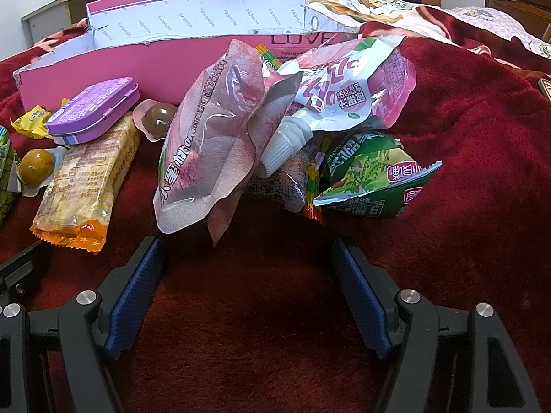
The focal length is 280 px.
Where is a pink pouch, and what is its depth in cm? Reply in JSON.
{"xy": [232, 110], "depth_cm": 8.8}
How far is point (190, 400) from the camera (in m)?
0.062
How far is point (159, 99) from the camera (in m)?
0.195
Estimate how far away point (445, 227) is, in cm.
9.9
